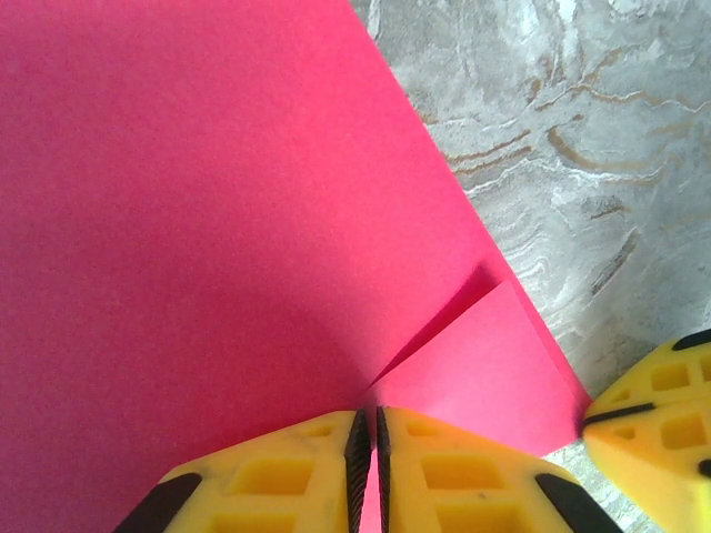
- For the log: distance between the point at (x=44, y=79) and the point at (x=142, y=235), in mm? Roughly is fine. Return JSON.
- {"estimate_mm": 23}
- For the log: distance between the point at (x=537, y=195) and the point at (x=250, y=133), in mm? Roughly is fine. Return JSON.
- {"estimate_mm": 68}
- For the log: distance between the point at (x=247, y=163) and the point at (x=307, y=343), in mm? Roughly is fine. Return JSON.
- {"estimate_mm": 34}
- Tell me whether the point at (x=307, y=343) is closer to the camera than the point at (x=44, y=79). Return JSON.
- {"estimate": false}
